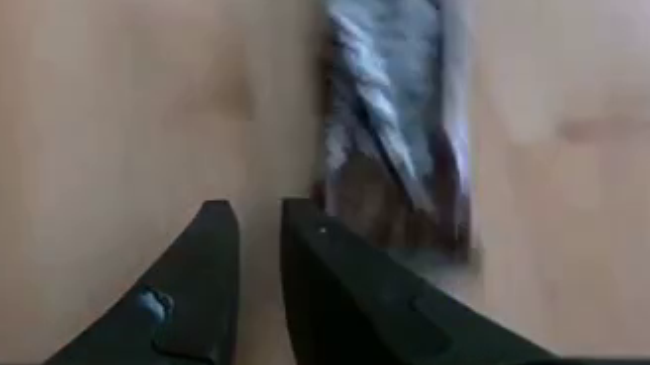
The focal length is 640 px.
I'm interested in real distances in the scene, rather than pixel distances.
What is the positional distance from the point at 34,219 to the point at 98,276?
1.6 cm

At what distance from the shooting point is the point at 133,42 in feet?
0.411

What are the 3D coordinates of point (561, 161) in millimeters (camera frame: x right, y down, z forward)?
(44, -4, 132)

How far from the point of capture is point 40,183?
0.372 feet

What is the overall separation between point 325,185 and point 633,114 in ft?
0.210

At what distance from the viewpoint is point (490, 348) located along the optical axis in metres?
0.066

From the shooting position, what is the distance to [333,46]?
0.405 ft

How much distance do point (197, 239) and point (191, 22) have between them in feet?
0.193

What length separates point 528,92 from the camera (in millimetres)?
136

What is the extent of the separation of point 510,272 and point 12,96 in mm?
98

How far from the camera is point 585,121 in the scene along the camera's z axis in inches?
5.32

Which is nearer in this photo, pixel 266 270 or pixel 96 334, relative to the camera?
pixel 96 334

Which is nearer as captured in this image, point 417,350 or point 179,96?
point 417,350

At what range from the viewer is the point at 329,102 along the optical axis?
12.2 cm

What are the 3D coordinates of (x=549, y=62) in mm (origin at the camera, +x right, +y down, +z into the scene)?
(45, -25, 138)

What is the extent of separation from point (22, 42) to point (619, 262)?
12.0cm

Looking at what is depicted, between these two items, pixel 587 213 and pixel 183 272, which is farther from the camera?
pixel 587 213

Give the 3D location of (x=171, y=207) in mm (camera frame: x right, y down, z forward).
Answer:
(-28, 4, 114)

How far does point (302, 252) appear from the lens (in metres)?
0.091

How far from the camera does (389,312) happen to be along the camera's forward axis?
0.072m

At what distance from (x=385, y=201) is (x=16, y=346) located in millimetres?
68
